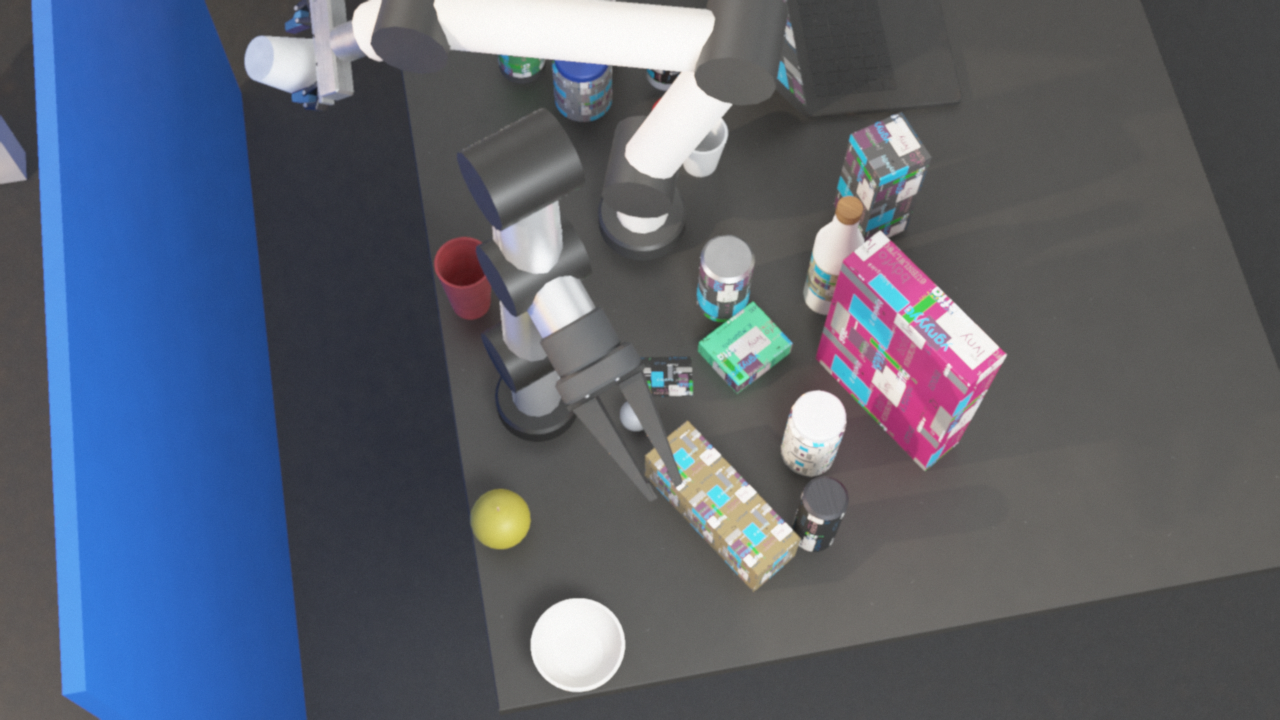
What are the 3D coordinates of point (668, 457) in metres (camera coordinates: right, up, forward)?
(0.028, -0.096, 1.571)

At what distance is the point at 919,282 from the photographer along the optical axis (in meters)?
1.77

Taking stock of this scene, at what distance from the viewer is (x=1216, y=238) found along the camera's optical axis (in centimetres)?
210.7

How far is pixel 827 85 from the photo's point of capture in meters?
2.18

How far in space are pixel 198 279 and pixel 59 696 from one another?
79.1 cm

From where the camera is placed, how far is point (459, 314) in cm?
204.2

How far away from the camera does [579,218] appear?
83.03 inches

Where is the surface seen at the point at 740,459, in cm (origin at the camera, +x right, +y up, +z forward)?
(12.4, -12.3, 197.7)

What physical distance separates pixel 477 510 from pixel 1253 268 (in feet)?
5.58

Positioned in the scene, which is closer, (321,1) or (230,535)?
(321,1)

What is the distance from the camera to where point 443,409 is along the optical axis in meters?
2.79

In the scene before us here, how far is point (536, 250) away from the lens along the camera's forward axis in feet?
4.90

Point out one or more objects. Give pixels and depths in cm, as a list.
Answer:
- bowl (577,645): 187.8 cm
- jar (813,433): 185.3 cm

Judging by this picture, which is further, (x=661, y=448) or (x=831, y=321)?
(x=831, y=321)

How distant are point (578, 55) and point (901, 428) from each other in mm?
607

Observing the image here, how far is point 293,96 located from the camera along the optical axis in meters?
1.88

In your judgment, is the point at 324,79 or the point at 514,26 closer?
the point at 514,26

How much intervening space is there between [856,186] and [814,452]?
1.166ft
